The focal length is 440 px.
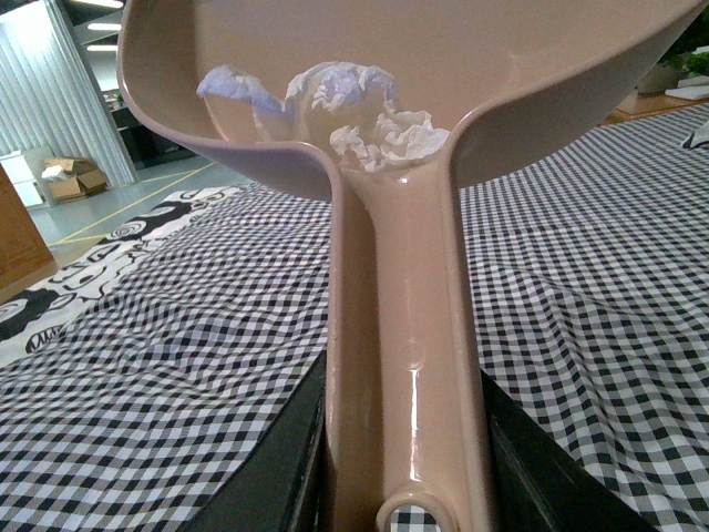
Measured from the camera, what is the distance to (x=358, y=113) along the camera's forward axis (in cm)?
16.7

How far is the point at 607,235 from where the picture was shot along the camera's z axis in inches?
28.69

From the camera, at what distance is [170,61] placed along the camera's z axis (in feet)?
0.649

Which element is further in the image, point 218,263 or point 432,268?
point 218,263

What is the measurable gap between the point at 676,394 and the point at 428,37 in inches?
16.40

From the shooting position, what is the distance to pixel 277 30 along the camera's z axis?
0.208 meters

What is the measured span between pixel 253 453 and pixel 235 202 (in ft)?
3.443

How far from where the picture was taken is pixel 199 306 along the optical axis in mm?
615

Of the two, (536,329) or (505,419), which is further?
(536,329)

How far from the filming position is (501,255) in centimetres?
74.8

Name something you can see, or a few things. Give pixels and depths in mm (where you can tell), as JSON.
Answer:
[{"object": "trash", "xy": [345, 111], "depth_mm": 168}, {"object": "checked bedsheet", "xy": [167, 378]}]

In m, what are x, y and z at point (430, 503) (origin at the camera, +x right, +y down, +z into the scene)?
(0.013, 0.040, 0.075)

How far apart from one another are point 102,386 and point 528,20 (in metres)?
0.541

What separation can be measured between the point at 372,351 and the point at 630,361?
0.469m

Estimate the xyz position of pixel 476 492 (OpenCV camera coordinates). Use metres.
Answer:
(0.020, 0.036, 0.071)

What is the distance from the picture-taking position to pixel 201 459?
389 mm

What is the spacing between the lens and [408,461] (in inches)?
3.28

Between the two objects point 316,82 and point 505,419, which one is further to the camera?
point 316,82
